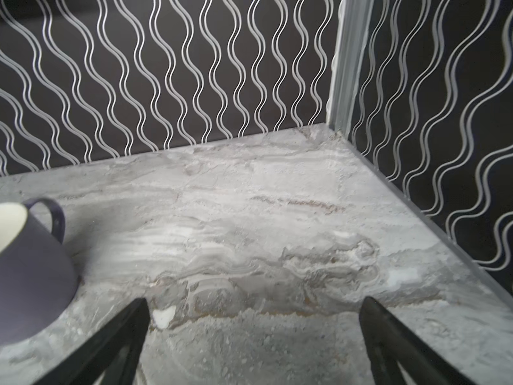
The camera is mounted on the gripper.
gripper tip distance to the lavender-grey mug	198mm.
